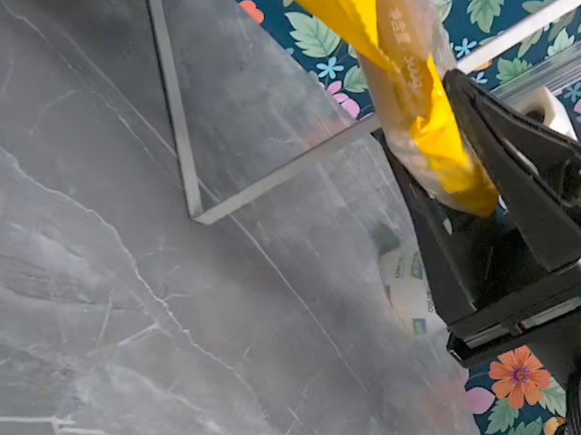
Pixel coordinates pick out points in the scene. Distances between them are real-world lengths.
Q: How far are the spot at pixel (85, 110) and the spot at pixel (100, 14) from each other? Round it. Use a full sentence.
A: The straight-line distance between the spot at pixel (85, 110) and the spot at pixel (100, 14) is 8 cm.
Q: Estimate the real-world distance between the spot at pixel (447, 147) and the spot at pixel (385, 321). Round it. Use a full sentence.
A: The spot at pixel (447, 147) and the spot at pixel (385, 321) are 39 cm apart.
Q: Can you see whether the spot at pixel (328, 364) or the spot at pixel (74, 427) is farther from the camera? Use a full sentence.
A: Of the spot at pixel (328, 364) and the spot at pixel (74, 427), the more remote from the camera is the spot at pixel (328, 364).
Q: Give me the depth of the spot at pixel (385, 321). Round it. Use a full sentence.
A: The spot at pixel (385, 321) lies at roughly 58 cm from the camera.
